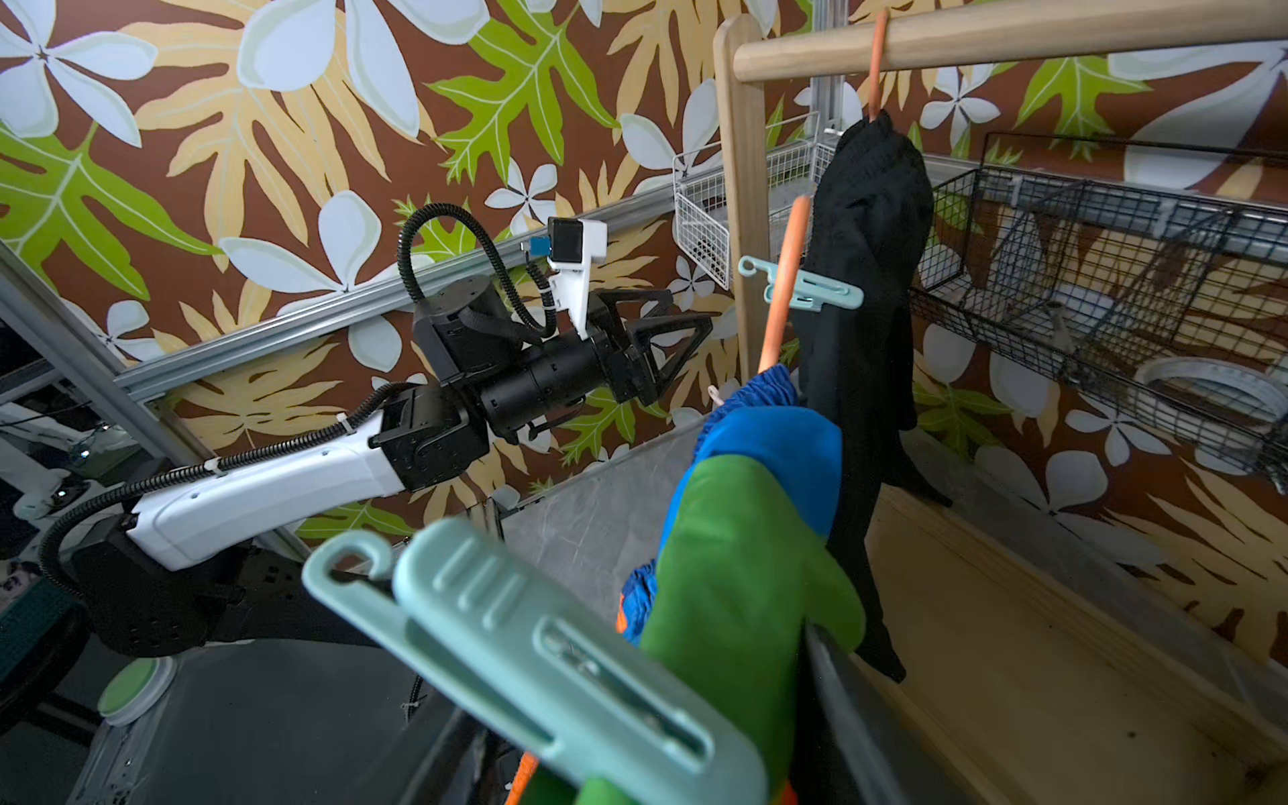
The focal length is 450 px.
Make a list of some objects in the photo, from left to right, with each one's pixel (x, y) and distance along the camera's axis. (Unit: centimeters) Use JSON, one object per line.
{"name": "white wire basket", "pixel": [796, 167], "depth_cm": 74.1}
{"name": "light blue plastic clip", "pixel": [812, 290], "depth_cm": 28.1}
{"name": "black garment", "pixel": [873, 204], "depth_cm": 31.1}
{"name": "wooden clothes rack", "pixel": [1009, 30], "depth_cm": 24.6}

